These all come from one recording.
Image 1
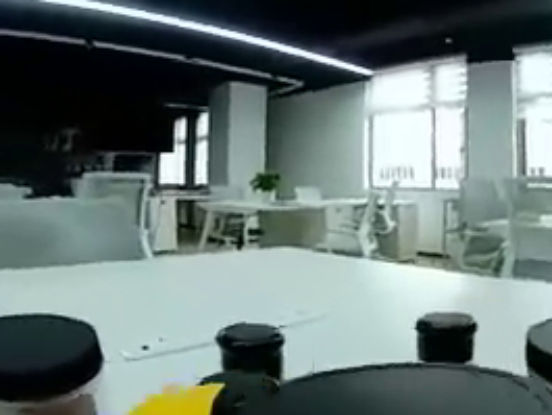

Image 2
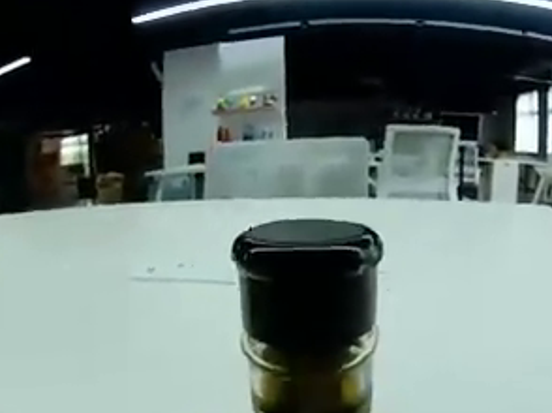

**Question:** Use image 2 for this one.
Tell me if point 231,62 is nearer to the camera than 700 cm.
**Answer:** yes

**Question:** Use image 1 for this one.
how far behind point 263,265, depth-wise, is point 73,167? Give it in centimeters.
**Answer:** 408

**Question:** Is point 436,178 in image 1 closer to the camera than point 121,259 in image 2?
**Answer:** no

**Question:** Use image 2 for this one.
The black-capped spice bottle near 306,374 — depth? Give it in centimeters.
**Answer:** 9

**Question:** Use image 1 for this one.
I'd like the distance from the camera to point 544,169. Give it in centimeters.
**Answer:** 396

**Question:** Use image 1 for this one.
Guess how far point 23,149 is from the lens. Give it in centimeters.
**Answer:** 464

